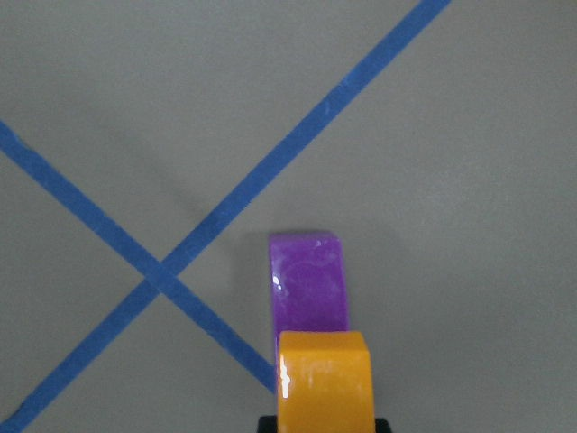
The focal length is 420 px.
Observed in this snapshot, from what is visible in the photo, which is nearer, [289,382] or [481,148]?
[289,382]

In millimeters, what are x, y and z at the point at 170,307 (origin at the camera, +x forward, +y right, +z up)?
(194, -55, -43)

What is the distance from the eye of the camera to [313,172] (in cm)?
19.2

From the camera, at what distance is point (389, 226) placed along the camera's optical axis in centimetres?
19.7

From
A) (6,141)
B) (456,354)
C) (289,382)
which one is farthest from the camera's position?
(456,354)

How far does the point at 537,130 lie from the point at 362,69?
8.8cm

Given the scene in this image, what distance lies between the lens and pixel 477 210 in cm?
19.9

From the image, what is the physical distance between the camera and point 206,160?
18.8 centimetres

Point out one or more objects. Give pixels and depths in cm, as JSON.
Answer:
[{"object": "purple brick", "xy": [308, 283], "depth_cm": 16.7}, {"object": "orange trapezoid", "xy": [325, 379], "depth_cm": 13.5}]

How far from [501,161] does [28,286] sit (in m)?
0.227

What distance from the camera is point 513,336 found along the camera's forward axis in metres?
0.207

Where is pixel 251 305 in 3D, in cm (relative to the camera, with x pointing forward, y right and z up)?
(19.7, -1.8, -4.3)

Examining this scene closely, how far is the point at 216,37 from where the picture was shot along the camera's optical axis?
0.182m

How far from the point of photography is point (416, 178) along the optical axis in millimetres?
195

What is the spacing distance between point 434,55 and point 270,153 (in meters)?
0.087

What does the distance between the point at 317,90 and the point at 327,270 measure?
81mm

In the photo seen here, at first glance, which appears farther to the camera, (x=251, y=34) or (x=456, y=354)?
(x=456, y=354)

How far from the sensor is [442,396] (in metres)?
0.209
